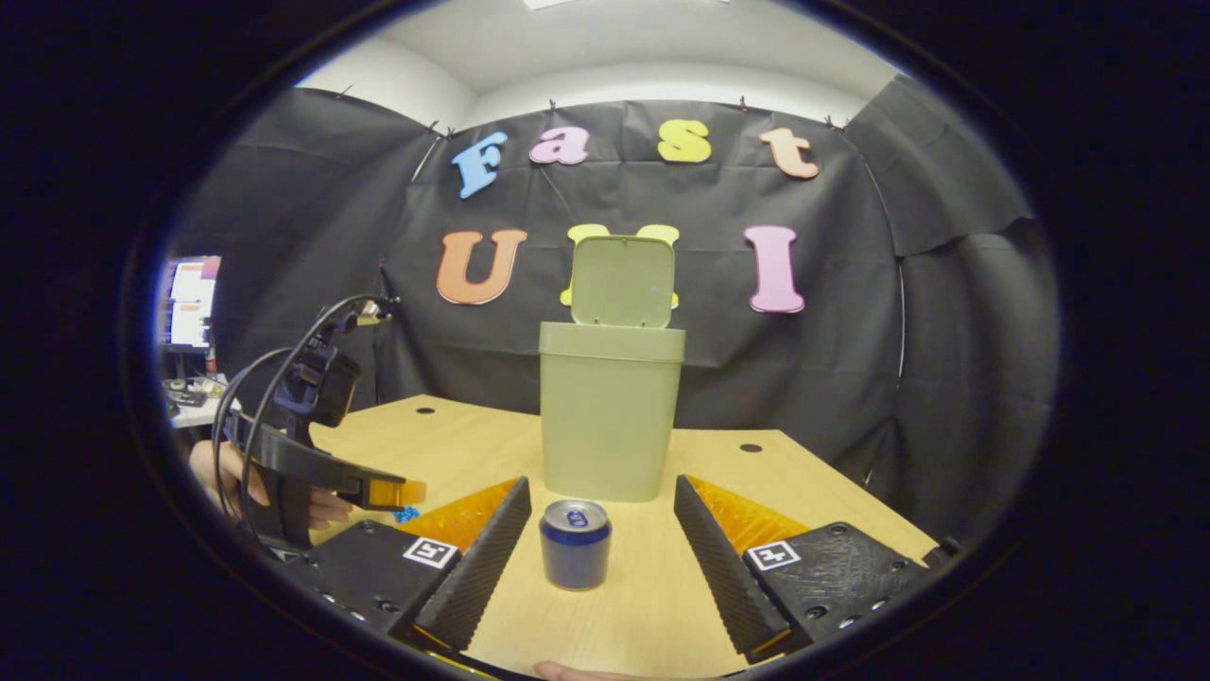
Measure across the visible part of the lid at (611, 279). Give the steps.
Actual size: about 18.8 cm
Edge pixels: (572, 278), (672, 283)
Apparent size = sqrt((672 - 572)^2 + (283 - 278)^2) = 100 px
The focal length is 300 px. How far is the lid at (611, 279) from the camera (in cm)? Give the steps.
Depth = focal length * actual size / apparent size = 300 * 18.8 / 100 = 56.4 cm
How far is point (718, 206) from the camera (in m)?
0.814
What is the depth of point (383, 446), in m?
0.463
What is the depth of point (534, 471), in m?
0.489
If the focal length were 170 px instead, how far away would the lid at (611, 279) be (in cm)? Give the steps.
Depth = focal length * actual size / apparent size = 170 * 18.8 / 100 = 32.0 cm
